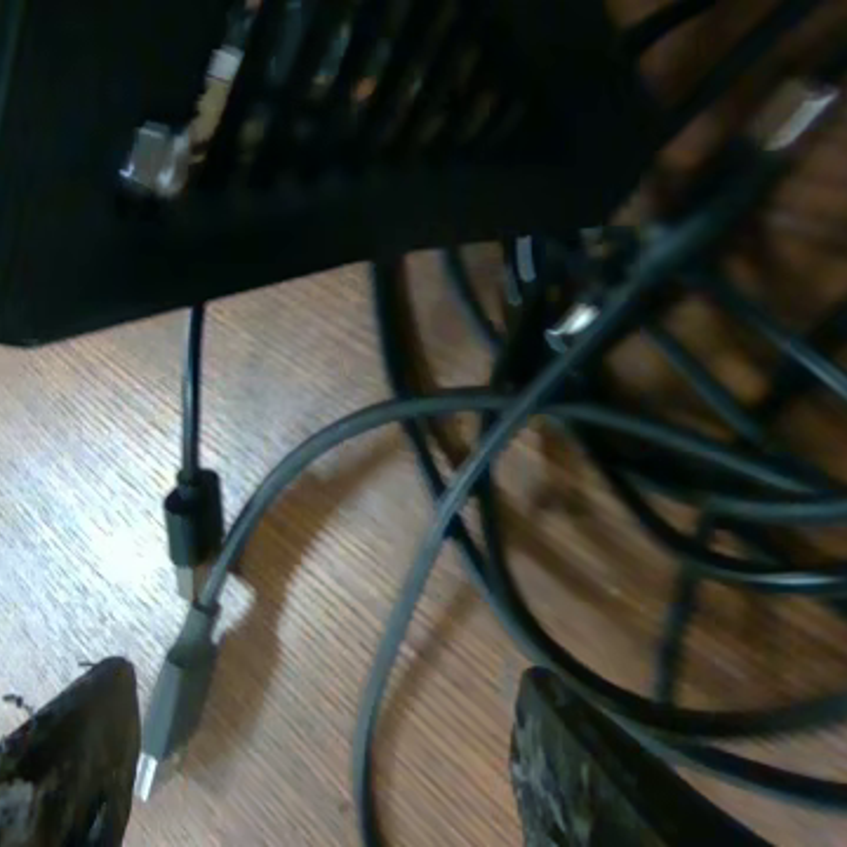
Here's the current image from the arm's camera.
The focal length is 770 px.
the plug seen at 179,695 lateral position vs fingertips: left 3cm
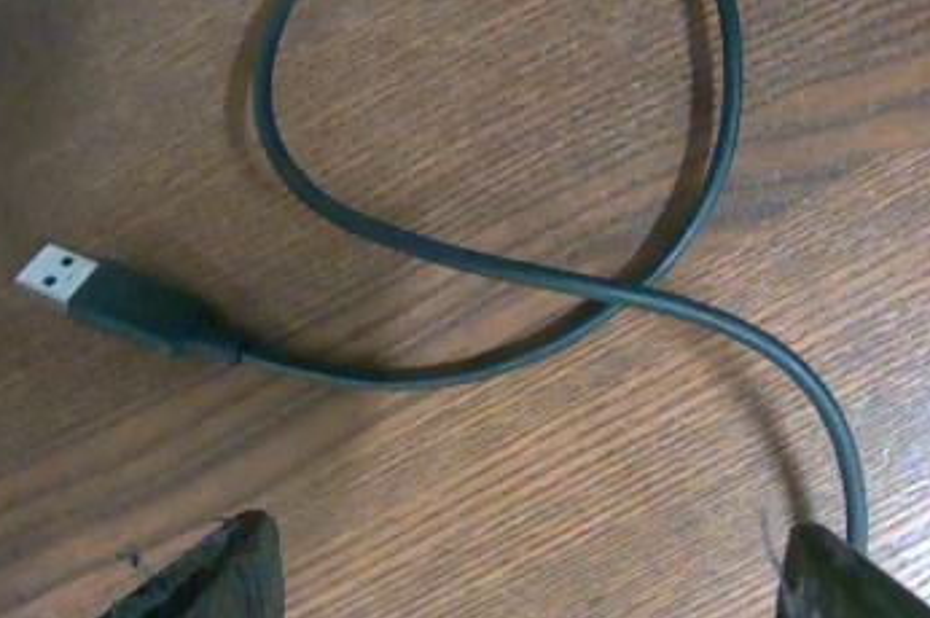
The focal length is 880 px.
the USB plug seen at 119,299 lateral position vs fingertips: left 9cm
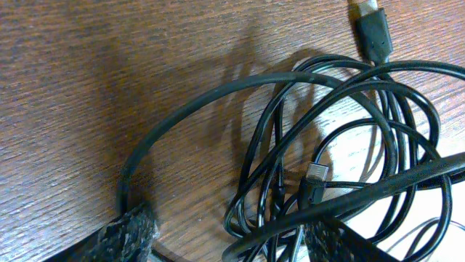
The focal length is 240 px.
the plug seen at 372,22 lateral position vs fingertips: right 7cm
